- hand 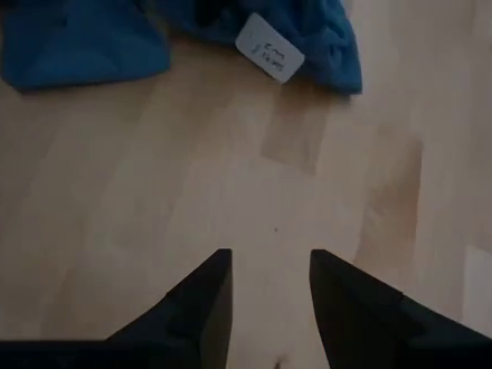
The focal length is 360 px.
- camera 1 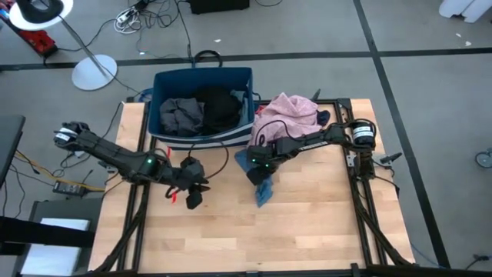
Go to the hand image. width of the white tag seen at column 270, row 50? about 1.2 inches
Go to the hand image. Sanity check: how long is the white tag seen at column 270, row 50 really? about 2.0 inches
